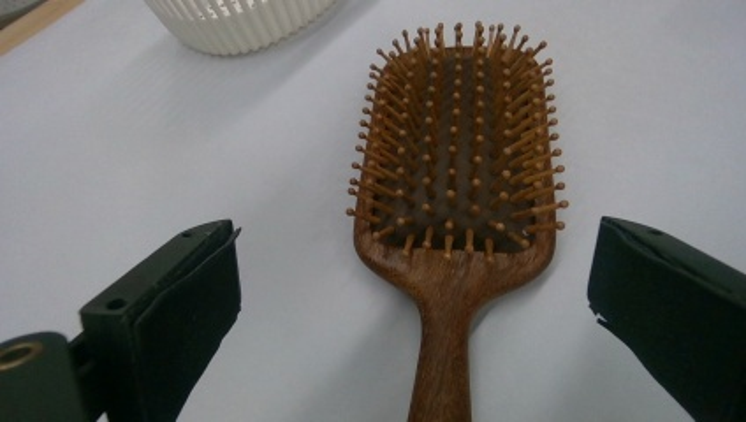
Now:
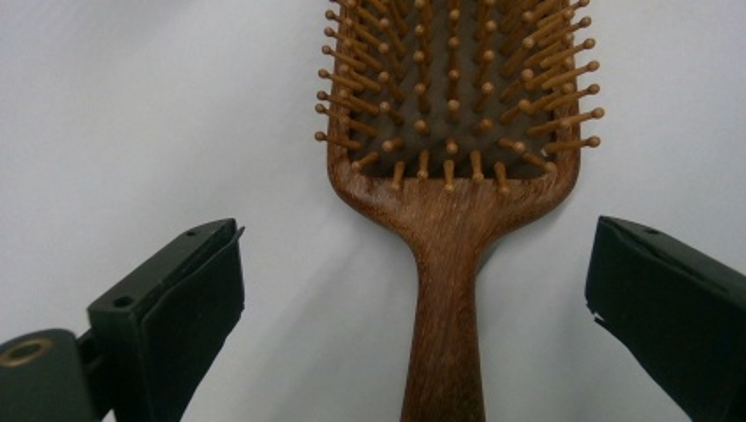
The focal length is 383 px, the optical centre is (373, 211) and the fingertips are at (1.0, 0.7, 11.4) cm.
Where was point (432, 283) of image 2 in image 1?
[432, 334]
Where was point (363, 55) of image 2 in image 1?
[386, 153]
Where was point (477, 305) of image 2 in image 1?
[470, 357]
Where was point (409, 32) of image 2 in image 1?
[420, 139]
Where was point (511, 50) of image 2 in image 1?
[497, 154]
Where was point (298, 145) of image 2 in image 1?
[330, 218]
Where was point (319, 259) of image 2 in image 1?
[340, 312]
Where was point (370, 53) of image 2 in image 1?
[391, 152]
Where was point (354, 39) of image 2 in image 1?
[380, 141]
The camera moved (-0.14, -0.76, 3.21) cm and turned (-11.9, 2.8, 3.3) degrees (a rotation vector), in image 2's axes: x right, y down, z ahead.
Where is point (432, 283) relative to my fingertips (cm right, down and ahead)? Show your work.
In image 1: (432, 334)
Lens distortion: small
Corrected for the turn = (432, 334) rotated by (11.9, -2.8, -3.3) degrees = (415, 247)
Shift in y = 247 - 283 = -36 px
Pixels from centre = 247 - 211 = 36 px
Depth = (focal length * move down - pixels from centre * move ahead) / shift = (383 * (-0.76) - 36 * 3.21) / (-36) = (-291.08 - 115.56) / (-36) = -406.64 / (-36) = 11.3 cm
Right of the camera = (x - centre x) * depth / focal length = (432 - 373) * 11.3 / 383 = 1.7 cm
Down from the camera = (y - centre y) * depth / focal length = (283 - 211) * 11.3 / 383 = 2.1 cm
Offset = (right, down, depth) - fingertips = (1.7, 2.1, 11.3) - (1.0, 0.7, 11.4) = (0.7, 1.4, -0.1) cm
Would the fingertips close on that exact spot? maybe
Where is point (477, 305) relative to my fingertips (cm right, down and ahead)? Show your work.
In image 1: (470, 357)
Lens distortion: small
Corrected for the turn = (470, 357) rotated by (11.9, -2.8, -3.3) degrees = (451, 266)
Shift in y = 266 - 305 = -39 px
Pixels from centre = 266 - 211 = 55 px
Depth = (focal length * move down - pixels from centre * move ahead) / shift = (383 * (-0.76) - 55 * 3.21) / (-39) = (-291.08 - 176.55) / (-39) = -467.63 / (-39) = 12.0 cm
Right of the camera = (x - centre x) * depth / focal length = (477 - 373) * 12.0 / 383 = 3.3 cm
Down from the camera = (y - centre y) * depth / focal length = (305 - 211) * 12.0 / 383 = 2.9 cm
Offset = (right, down, depth) - fingertips = (3.3, 2.9, 12.0) - (1.0, 0.7, 11.4) = (2.3, 2.2, 0.6) cm
Would the fingertips close on that exact spot? no
